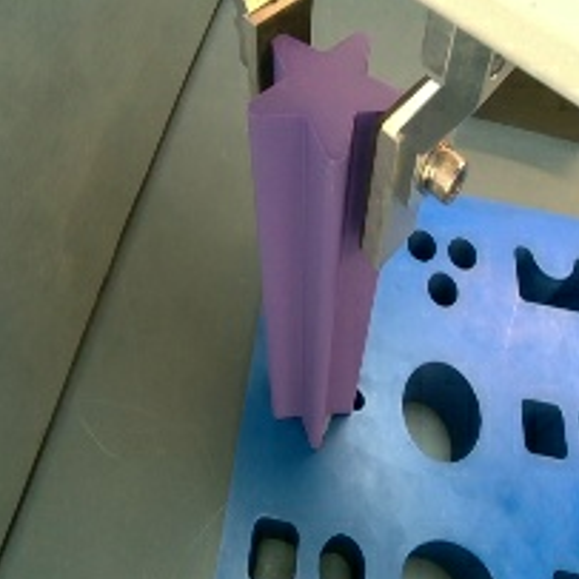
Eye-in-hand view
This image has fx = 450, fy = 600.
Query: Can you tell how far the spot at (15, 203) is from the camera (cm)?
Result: 28.4 cm
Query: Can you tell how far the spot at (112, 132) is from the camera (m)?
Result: 0.344 m
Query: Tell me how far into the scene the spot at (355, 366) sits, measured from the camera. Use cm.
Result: 20.0 cm
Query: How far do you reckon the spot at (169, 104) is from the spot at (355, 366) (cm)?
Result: 27.8 cm
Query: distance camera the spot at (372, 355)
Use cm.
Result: 25.6 cm
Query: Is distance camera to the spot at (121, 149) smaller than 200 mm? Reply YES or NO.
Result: NO
